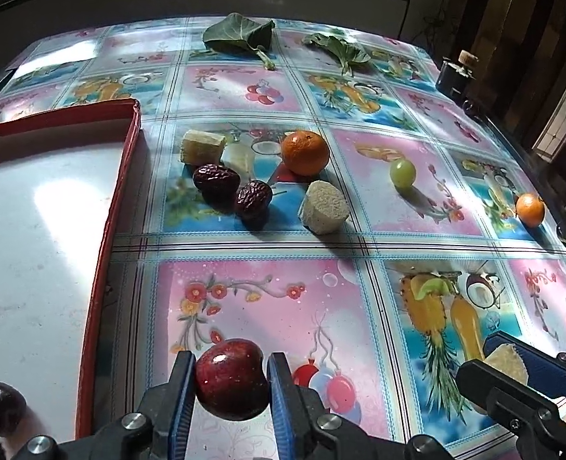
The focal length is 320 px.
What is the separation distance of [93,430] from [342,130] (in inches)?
12.29

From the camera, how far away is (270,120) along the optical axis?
0.294 m

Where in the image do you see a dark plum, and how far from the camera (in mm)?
(1, 407), 86 mm

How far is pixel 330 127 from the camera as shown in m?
0.304

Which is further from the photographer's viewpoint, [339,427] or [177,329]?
[177,329]

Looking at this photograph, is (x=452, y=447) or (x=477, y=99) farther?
(x=477, y=99)

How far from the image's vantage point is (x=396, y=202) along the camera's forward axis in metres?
0.252

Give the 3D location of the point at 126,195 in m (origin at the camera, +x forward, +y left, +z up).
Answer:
(0.210, 0.111, 0.028)

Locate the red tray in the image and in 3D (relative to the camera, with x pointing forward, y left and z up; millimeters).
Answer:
(110, 217), at (157, 93, 9)

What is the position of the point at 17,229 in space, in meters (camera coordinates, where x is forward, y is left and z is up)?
(0.172, 0.187, 0.008)

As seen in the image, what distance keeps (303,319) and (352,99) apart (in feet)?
0.951

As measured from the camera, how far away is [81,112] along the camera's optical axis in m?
0.233

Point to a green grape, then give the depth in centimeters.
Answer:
(402, 173), 25.3 centimeters

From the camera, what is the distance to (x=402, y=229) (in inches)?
9.22

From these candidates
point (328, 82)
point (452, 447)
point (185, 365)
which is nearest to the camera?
point (185, 365)

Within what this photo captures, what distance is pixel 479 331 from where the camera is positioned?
18.9 cm

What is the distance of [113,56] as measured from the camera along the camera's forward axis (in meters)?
0.379

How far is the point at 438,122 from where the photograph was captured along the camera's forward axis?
38.1cm

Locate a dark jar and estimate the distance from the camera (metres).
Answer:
(454, 74), 0.438 metres

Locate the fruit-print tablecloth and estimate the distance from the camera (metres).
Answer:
[261,301], 0.176 metres

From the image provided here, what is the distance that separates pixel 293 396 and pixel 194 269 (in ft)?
0.367

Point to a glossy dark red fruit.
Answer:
[230, 384]

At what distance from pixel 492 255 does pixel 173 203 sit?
0.872ft
